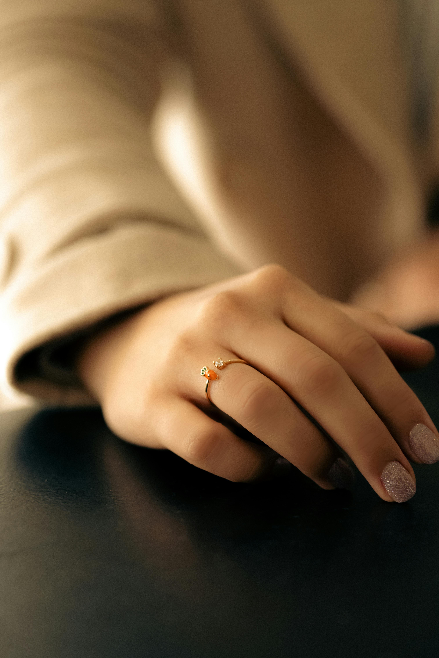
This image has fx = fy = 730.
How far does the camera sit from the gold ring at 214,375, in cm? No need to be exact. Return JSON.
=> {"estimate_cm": 25}
